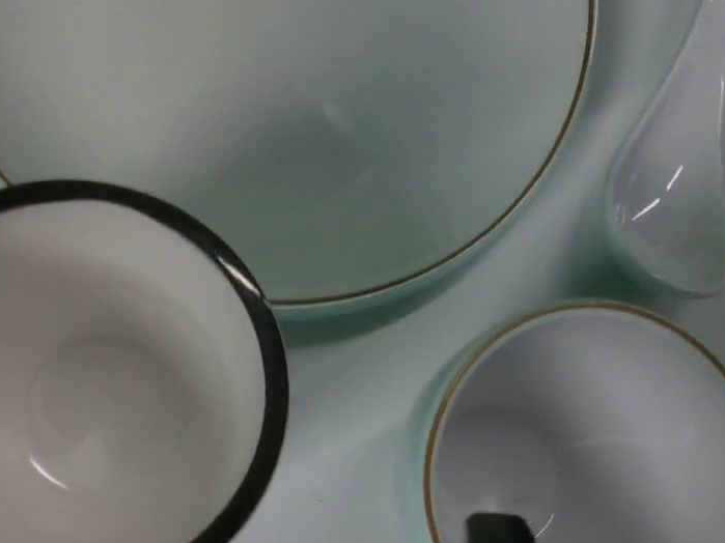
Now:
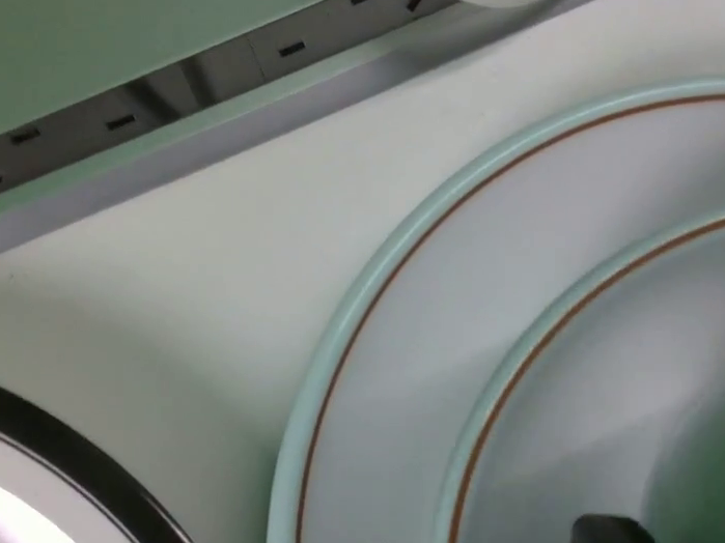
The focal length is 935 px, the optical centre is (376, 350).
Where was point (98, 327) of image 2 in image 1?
out of view
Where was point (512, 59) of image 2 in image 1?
out of view
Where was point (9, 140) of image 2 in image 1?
out of view
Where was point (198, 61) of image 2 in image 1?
out of view
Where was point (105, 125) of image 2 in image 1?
out of view
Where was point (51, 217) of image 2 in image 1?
out of view
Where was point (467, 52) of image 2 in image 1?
out of view
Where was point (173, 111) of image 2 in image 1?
out of view
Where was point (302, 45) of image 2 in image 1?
out of view
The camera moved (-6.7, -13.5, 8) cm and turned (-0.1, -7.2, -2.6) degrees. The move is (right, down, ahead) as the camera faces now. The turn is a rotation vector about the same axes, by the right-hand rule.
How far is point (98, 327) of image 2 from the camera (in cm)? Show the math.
In image 1: out of view, so can't triangulate
Estimated depth ≈ 16.7 cm
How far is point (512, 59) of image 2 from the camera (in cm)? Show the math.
In image 1: out of view, so can't triangulate
Estimated depth ≈ 18.0 cm
